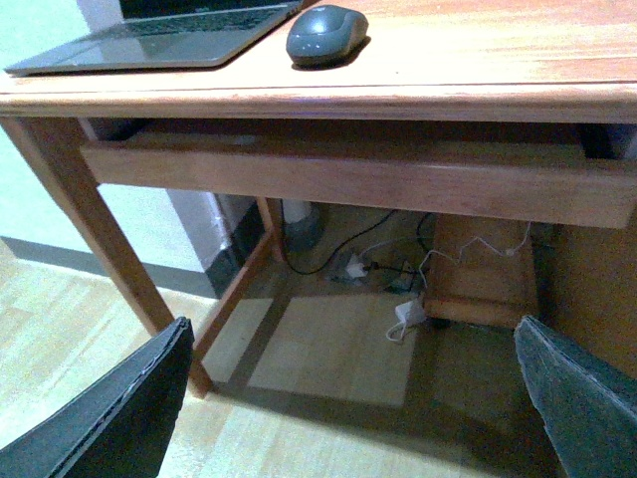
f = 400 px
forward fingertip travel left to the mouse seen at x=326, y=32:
0.263 meters
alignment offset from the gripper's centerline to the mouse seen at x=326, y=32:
left 0.003 meters, up 0.059 meters
